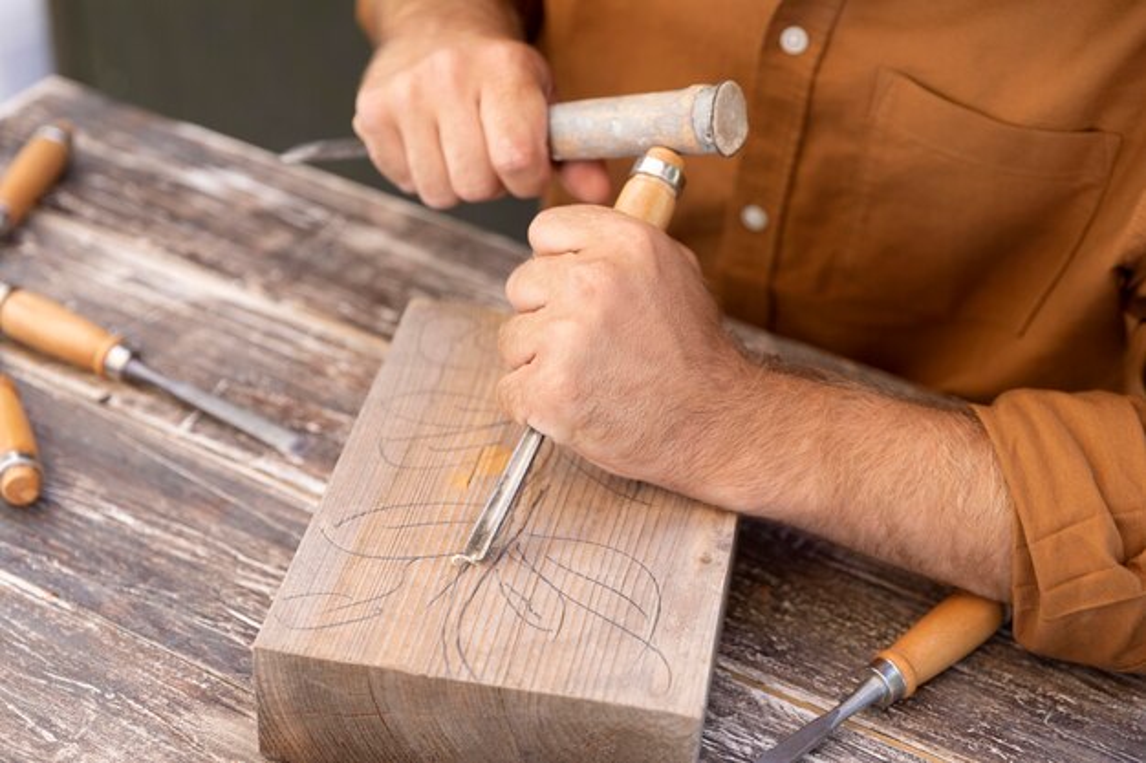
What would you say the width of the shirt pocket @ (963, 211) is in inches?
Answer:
5 inches.
